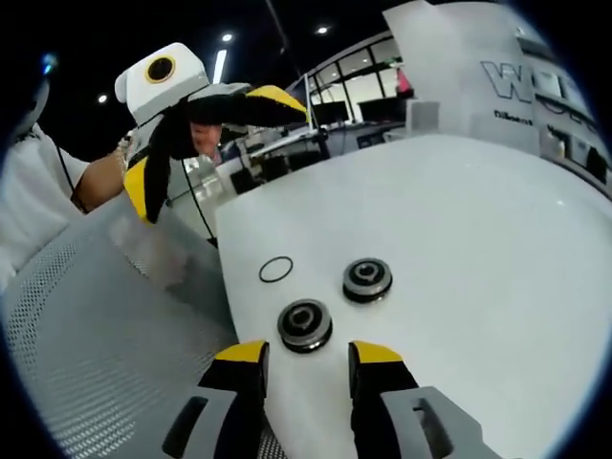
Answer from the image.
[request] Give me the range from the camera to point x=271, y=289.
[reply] About 21.1 cm
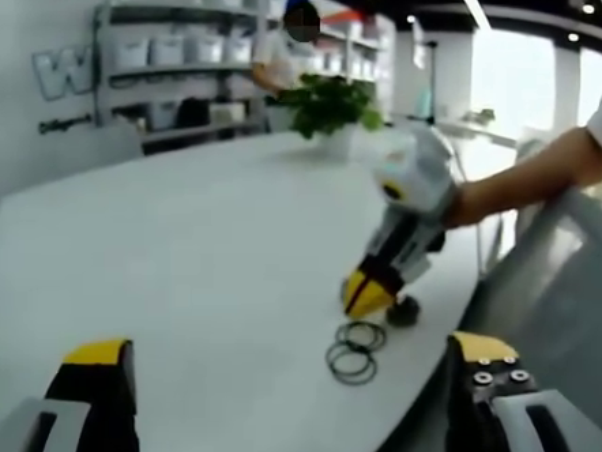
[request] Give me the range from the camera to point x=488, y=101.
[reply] About 377.2 cm
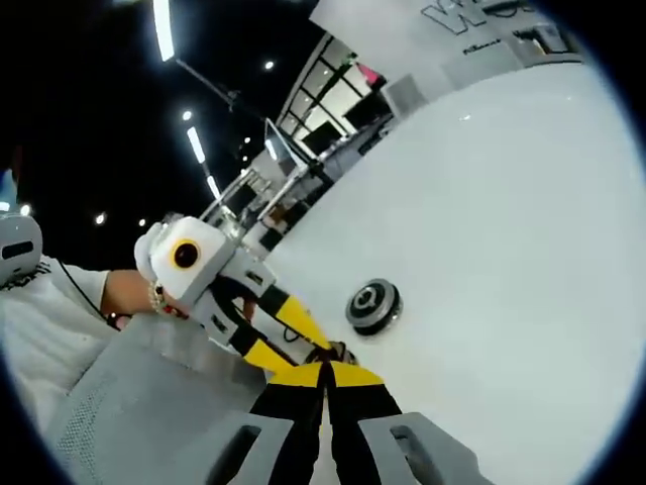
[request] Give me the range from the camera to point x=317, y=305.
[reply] About 23.7 cm
